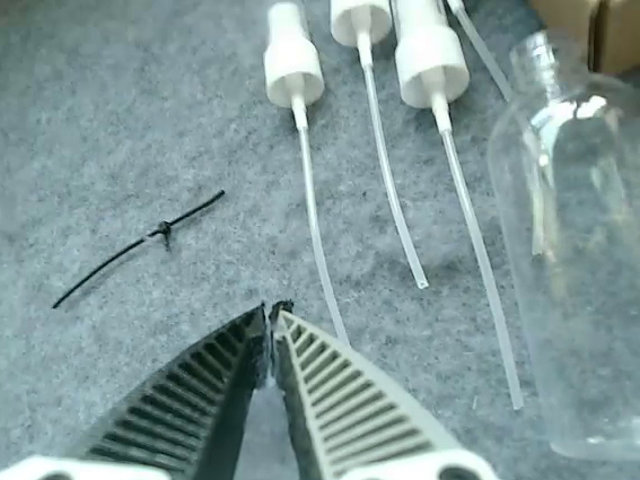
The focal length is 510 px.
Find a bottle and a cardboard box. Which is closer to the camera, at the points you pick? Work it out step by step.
Bottle: pixel (566, 137), depth ≈ 16.0 cm
Cardboard box: pixel (593, 6), depth ≈ 12.7 cm
Comparison: 12.7 < 16.0
Answer: cardboard box
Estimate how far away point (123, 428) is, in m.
0.089
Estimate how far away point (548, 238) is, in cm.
15.8
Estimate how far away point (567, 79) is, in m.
0.144
